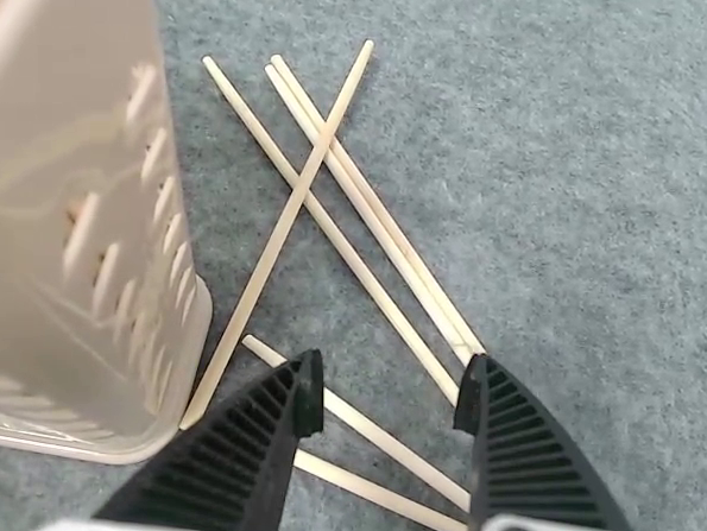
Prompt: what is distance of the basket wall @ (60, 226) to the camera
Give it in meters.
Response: 0.079 m

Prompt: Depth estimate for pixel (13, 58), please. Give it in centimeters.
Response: 6.2 cm

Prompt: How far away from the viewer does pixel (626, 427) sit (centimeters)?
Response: 21.7 cm

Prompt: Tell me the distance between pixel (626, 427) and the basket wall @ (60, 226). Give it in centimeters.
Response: 21.9 cm

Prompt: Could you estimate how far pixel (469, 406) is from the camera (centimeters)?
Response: 12.8 cm

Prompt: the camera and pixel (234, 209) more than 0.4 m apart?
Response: no

